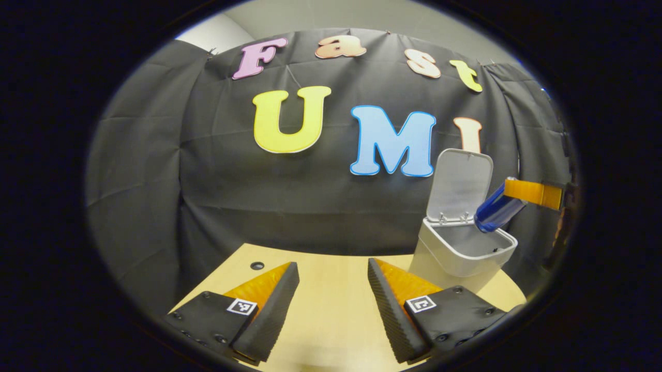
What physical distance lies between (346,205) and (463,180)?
0.46 m

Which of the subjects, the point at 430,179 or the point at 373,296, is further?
the point at 430,179

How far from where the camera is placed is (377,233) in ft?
2.31

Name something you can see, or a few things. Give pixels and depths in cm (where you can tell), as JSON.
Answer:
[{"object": "white desktop bin", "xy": [449, 261], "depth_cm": 22.4}, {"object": "light wooden table", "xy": [331, 315], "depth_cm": 34.2}, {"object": "blue pop can", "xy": [497, 210]}]

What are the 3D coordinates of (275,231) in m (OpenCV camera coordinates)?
(-0.251, 0.215, 0.709)

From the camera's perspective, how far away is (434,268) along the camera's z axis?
10.87 inches

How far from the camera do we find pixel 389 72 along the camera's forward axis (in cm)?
54.3

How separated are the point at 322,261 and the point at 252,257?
312mm

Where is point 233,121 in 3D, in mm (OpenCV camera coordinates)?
(-449, -362, 607)

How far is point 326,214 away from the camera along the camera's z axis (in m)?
0.69

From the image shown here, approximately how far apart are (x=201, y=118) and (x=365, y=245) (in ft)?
3.65

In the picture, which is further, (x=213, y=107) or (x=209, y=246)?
(x=209, y=246)

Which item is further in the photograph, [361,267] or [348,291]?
[361,267]

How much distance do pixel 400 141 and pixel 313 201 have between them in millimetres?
460

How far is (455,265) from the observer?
20.5 cm

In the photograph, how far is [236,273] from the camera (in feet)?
1.60

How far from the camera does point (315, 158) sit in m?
0.65

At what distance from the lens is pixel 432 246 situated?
30.4cm
